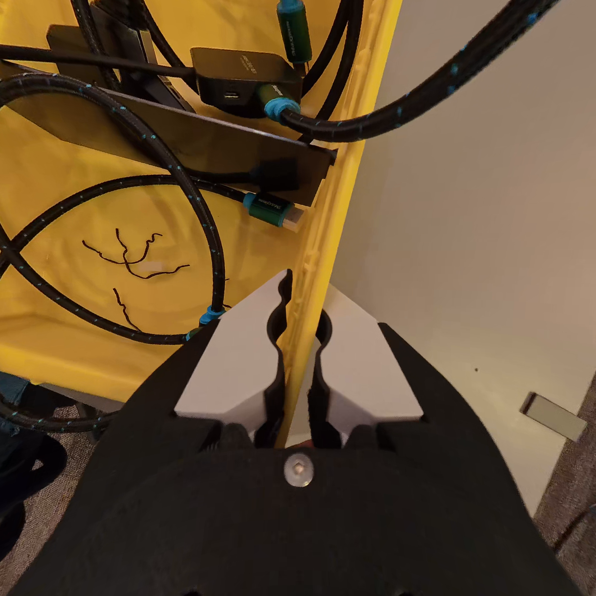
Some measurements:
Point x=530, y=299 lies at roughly 0.191 m from the camera.
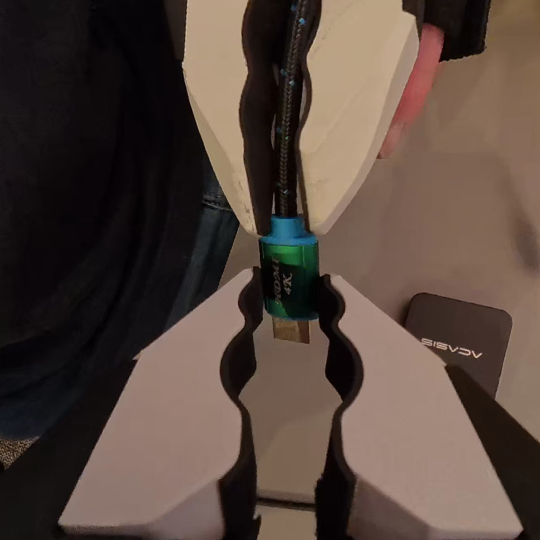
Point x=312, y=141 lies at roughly 0.118 m from the camera.
